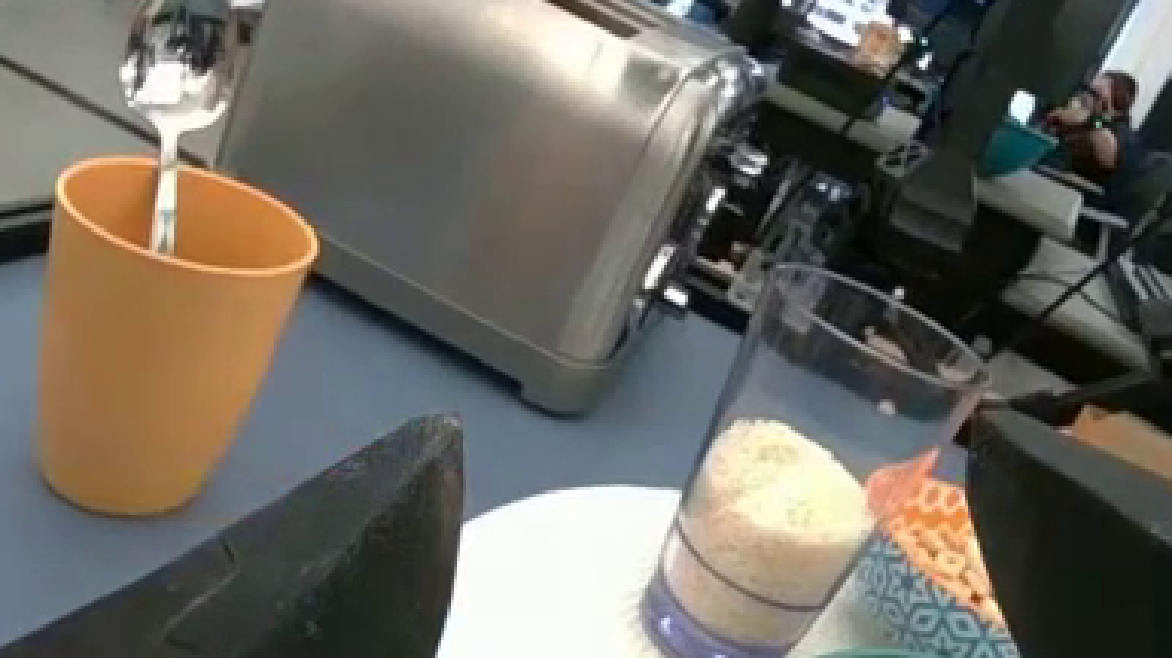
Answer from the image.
sensor-to-shiny steel toaster distance - 19.5 inches.
3D distance between the orange cup at (x=159, y=321) and the shiny steel toaster at (x=482, y=105) - 9.0 inches.
depth of the metal spoon - 13.5 inches.
range to the orange cup - 11.9 inches.
